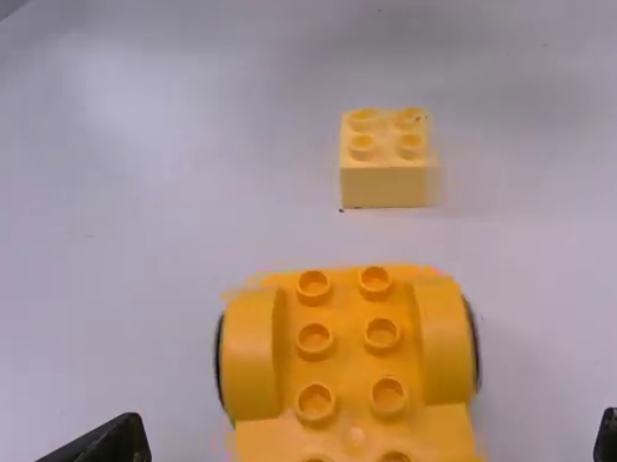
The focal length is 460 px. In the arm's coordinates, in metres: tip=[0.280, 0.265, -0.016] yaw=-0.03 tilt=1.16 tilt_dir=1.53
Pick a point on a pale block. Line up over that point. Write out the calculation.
Pale block: at (386, 160)
Going straight down, the gripper lands at: (373, 441)
Error right in the image ≈ 0.006 m
Error up in the image ≈ 0.094 m
Image right, in the arm's axes = (cos(yaw), sin(yaw)) = (cos(-0.03), sin(-0.03)) = (1.000, -0.030)
Image up, in the arm's axes = (-sin(yaw), cos(yaw)) = (0.030, 1.000)
Move = error right * image right + error up * image up = 0.006 * (1.000, -0.030) + 0.094 * (0.030, 1.000) = (0.009, 0.094) m
Target = tip + move = (0.280, 0.265) + (0.009, 0.094) = (0.289, 0.359) m
Length of the move = sqrt(0.009^2 + 0.094^2) = 0.094 m
Lined up to begin with (within 0.02 m)? 0.094 >= 0.02, so no
